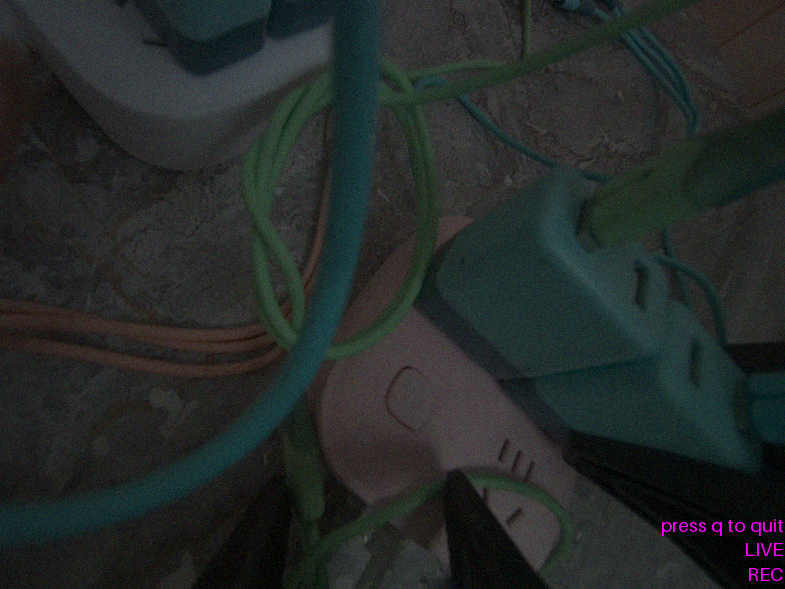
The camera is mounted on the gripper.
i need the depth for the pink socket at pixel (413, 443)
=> About 3.9 inches.
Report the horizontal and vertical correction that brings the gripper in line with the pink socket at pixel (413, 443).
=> Adjust 0.6 inches right and 0.3 inches up.
